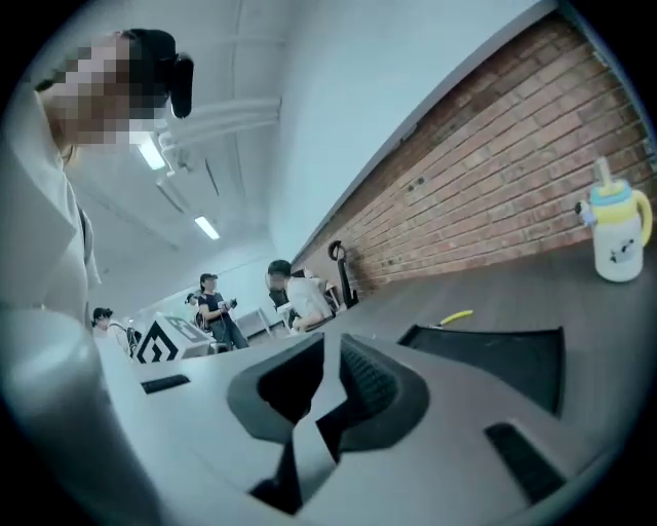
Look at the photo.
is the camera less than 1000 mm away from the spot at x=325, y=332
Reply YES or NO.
YES
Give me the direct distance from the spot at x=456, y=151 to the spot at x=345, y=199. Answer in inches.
30.4
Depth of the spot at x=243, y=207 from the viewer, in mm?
3374
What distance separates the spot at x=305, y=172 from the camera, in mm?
1318
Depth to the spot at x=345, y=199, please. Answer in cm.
111.0
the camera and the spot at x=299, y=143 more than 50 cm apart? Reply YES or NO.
YES
